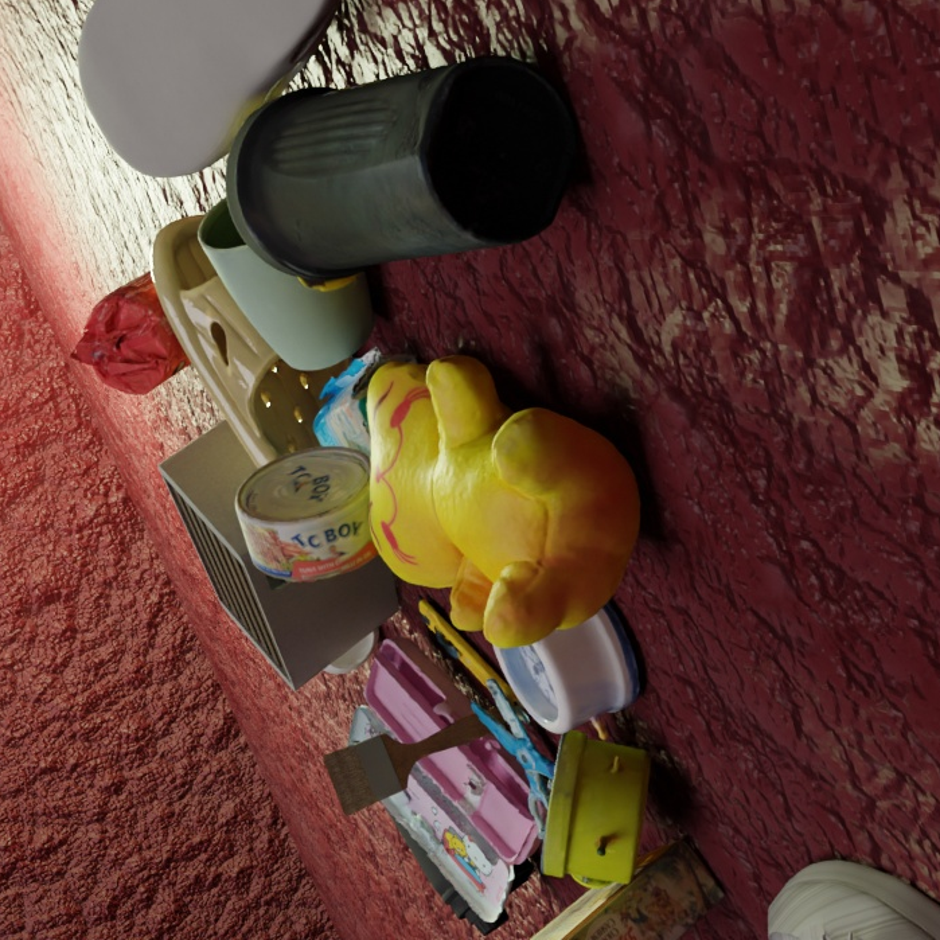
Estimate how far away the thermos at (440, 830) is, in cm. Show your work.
Edge pixels: (352, 720), (523, 883)
Actual size across the line of sight ≈ 20.6 cm
Apparent size = sqrt((523 - 352)^2 + (883 - 720)^2) = 236 px
Focal length ≈ 1230 px
Distance = focal length * actual size / apparent size = 1230 * 20.6 / 236 = 107.4 cm
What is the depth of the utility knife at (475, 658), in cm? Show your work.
Edge pixels: (421, 599), (521, 720)
Actual size across the line of sight ≈ 11.8 cm
Apparent size = sqrt((521 - 421)^2 + (720 - 599)^2) = 157 px
Distance = focal length * actual size / apparent size = 1230 * 11.8 / 157 = 92.4 cm
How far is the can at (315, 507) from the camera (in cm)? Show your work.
Edge pixels: (236, 514), (369, 514)
Actual size across the line of sight ≈ 7.7 cm
Apparent size = 369 - 236 = 133 px
Distance = focal length * actual size / apparent size = 1230 * 7.7 / 133 = 71.2 cm
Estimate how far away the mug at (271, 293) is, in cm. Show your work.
Edge pixels: (197, 234), (372, 328)
Actual size across the line of sight ≈ 12.3 cm
Apparent size = sqrt((372 - 197)^2 + (328 - 234)^2) = 199 px
Distance = focal length * actual size / apparent size = 1230 * 12.3 / 199 = 76.0 cm
